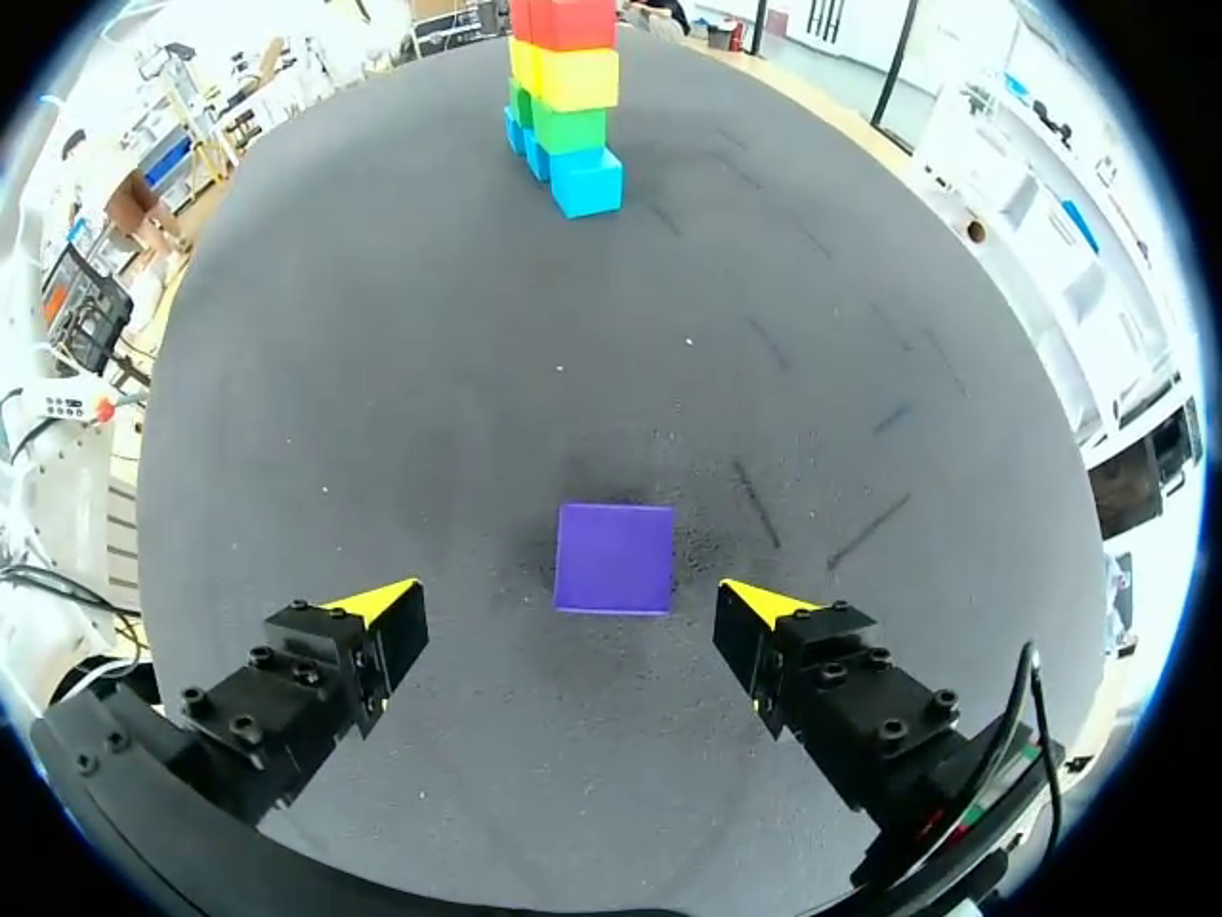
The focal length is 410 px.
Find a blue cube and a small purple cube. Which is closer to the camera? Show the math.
Blue cube: at (587, 176), depth ~ 16.8 cm
Small purple cube: at (613, 549), depth ~ 10.2 cm
Comparison: 10.2 < 16.8
Closer to the camera: small purple cube
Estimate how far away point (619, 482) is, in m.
0.14
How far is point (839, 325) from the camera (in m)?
0.16
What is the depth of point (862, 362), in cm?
15.6
